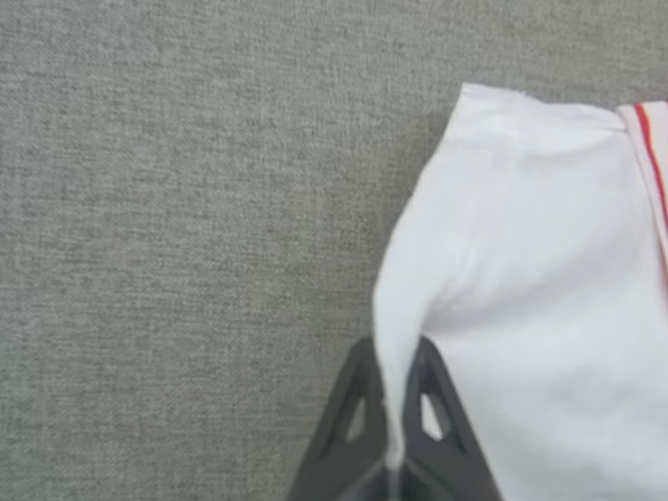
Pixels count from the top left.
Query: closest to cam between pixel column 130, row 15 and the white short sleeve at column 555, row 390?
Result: The white short sleeve at column 555, row 390
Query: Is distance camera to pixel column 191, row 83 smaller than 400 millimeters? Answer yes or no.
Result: Yes
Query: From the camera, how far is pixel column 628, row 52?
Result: 216 millimeters
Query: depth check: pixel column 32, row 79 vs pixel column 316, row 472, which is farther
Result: Pixel column 32, row 79
